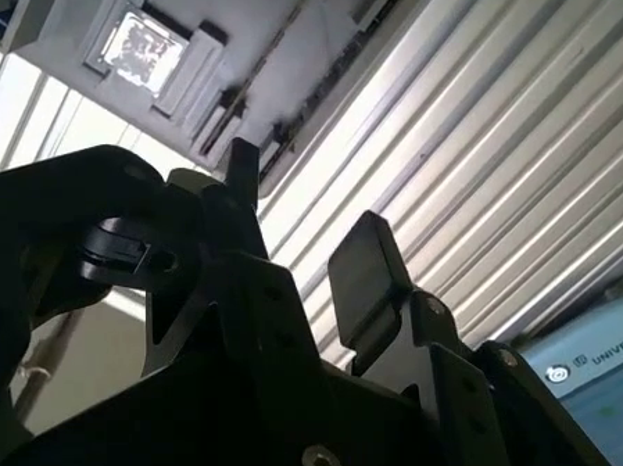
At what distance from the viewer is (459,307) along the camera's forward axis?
40.6 centimetres

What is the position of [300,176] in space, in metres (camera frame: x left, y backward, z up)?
(0.007, -0.348, 0.036)

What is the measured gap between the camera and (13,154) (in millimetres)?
333

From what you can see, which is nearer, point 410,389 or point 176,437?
point 176,437

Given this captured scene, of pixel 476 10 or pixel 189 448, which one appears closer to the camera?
pixel 189 448

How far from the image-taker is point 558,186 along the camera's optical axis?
357 mm

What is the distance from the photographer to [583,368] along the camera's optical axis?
39.5 centimetres

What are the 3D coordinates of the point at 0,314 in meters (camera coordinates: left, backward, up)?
(0.039, -0.066, -0.010)

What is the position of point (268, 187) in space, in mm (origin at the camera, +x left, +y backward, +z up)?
(27, -336, 28)

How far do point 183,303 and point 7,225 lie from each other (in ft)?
0.12

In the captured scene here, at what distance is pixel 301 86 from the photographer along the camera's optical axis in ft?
1.01

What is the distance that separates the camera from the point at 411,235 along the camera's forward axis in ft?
1.22

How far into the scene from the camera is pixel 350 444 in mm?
69

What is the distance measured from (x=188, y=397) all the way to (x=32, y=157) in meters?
0.31

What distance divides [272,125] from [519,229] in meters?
0.18

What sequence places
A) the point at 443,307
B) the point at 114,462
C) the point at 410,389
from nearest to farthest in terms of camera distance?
the point at 114,462
the point at 410,389
the point at 443,307

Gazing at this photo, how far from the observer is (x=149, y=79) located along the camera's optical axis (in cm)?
29.3

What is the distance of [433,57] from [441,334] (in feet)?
0.77

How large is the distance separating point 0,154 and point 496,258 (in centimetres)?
33.3

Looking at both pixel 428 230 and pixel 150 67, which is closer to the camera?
pixel 150 67

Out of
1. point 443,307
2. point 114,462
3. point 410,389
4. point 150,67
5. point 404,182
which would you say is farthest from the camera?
point 404,182

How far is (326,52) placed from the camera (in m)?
0.30

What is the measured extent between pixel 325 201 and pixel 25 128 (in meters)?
0.19
